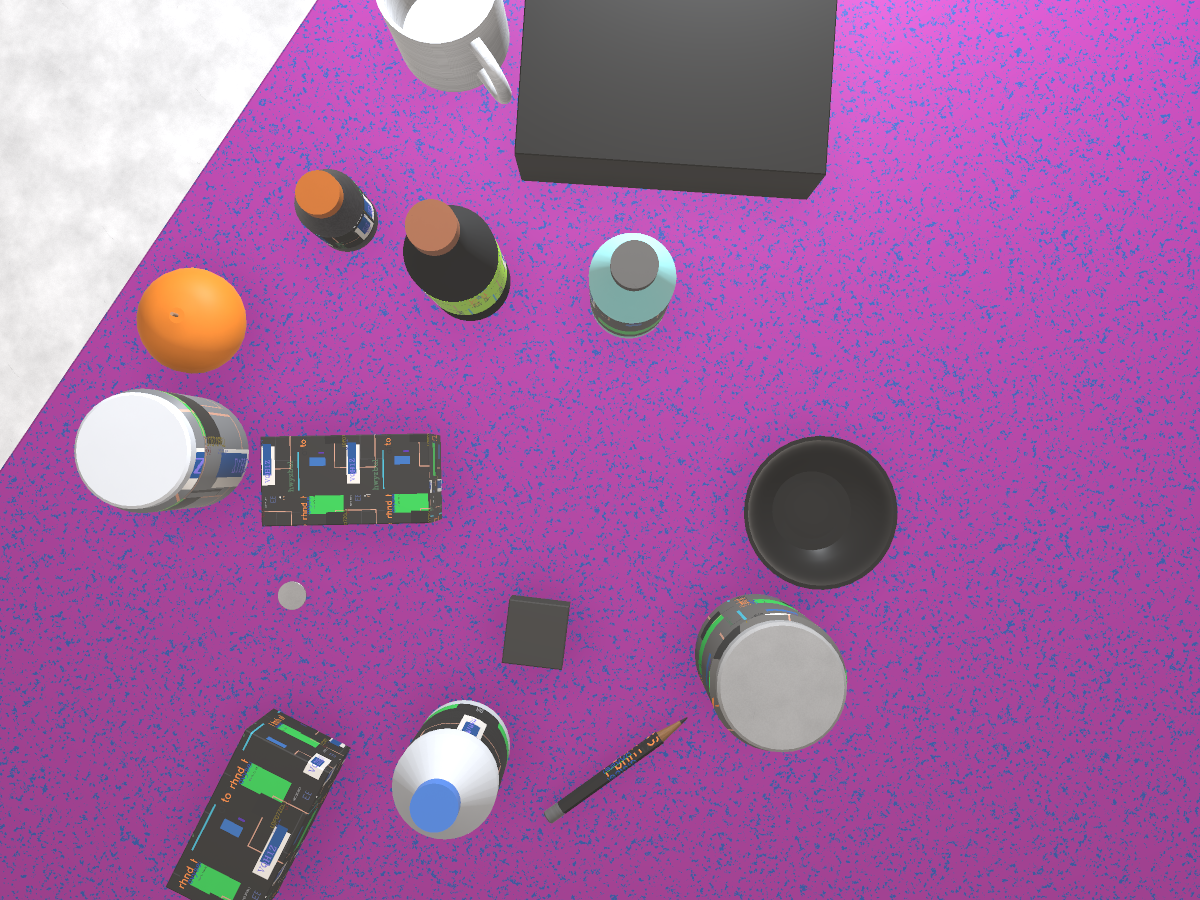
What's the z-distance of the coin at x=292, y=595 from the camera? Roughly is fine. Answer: 98 cm.
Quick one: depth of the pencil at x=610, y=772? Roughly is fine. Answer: Its depth is about 97 cm.
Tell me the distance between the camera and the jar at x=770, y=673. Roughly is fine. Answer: Roughly 83 cm.
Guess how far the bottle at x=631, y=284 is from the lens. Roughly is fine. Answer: Depth: 81 cm.
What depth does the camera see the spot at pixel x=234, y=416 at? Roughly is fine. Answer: Roughly 98 cm from the viewpoint.
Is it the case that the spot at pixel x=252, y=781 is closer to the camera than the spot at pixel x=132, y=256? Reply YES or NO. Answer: YES
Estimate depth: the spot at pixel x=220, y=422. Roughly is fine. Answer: About 93 cm from the camera.
